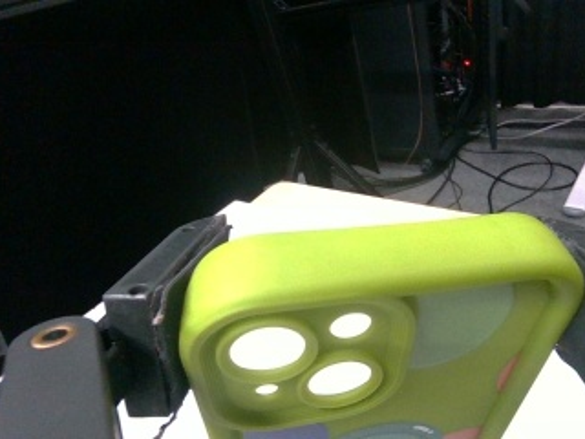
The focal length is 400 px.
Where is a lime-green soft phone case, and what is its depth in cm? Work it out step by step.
Pixel: (368, 331)
Endpoints: (181, 326), (565, 326)
Size in pixels = 565 − 181 = 384 px
True size ≈ 7.2 cm
Depth = focal length × true size ÷ size in pixels = 400 × 7.2 ÷ 384 = 7.5 cm
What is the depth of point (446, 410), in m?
0.094
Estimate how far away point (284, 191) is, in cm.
65.5
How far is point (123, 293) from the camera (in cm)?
6.6
